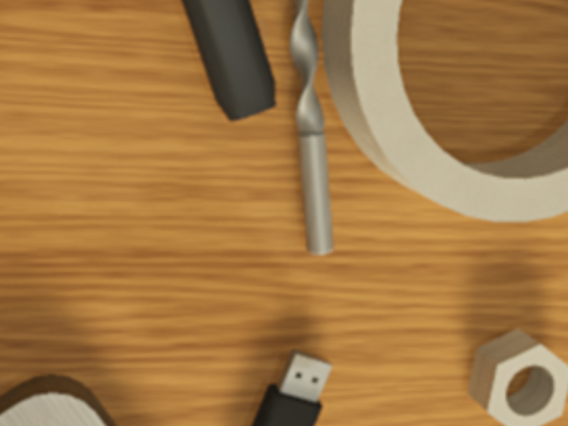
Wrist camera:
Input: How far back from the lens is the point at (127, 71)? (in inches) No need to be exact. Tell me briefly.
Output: Around 9 in.
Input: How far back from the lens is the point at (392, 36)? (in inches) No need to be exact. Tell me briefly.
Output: Around 8 in.
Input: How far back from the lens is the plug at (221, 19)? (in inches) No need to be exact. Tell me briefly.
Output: Around 8 in.
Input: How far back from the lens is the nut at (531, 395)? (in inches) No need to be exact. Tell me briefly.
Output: Around 11 in.
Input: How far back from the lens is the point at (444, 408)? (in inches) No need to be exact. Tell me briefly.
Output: Around 11 in.
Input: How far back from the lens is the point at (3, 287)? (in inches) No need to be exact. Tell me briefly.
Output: Around 9 in.
